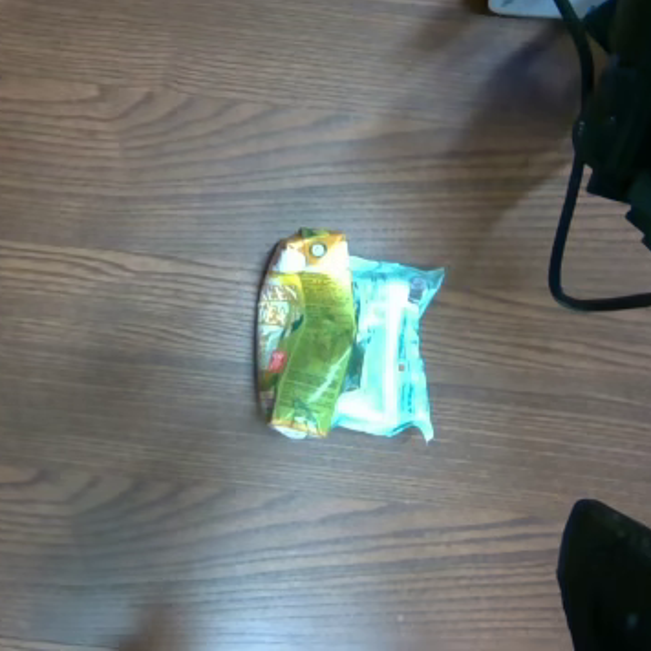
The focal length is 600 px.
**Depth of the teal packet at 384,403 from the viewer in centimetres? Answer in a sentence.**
Seen from the camera, the teal packet at 384,403 lies at a depth of 40.1 cm.

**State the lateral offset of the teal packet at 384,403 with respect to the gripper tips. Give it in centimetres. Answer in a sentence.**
The left/right displacement of the teal packet at 384,403 relative to the tool tip is 9.9 cm to the right.

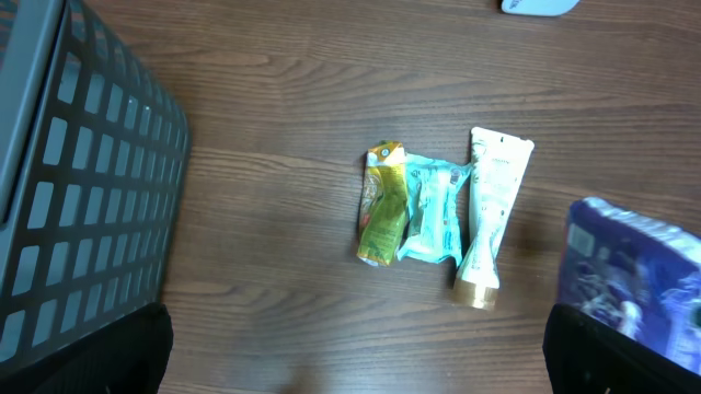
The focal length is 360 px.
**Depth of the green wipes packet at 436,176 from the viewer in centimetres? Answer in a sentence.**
Seen from the camera, the green wipes packet at 436,176 lies at a depth of 40.3 cm.

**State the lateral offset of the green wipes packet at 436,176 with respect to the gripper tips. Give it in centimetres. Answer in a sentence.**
The left/right displacement of the green wipes packet at 436,176 relative to the tool tip is 9.5 cm to the right.

